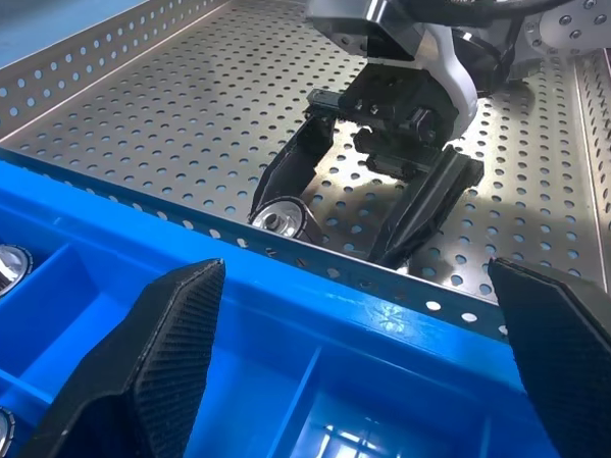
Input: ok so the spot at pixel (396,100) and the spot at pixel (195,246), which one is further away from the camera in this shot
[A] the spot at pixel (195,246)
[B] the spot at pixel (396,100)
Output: [B] the spot at pixel (396,100)
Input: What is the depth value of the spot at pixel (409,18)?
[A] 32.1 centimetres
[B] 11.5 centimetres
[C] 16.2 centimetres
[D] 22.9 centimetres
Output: [C] 16.2 centimetres
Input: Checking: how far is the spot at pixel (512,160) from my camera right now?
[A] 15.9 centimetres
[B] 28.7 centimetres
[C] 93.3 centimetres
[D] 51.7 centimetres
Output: [B] 28.7 centimetres
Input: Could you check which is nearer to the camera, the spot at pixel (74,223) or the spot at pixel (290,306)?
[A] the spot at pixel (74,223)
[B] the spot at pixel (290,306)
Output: [B] the spot at pixel (290,306)
